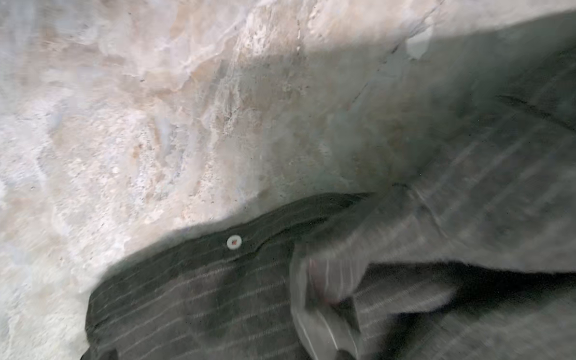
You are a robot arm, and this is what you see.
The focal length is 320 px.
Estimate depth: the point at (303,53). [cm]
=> 22.9cm
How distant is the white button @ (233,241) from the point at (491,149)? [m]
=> 0.158m
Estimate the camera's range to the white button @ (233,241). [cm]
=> 23.4cm
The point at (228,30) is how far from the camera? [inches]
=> 8.6in
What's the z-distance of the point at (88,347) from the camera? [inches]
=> 9.3in
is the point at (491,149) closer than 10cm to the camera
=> nope
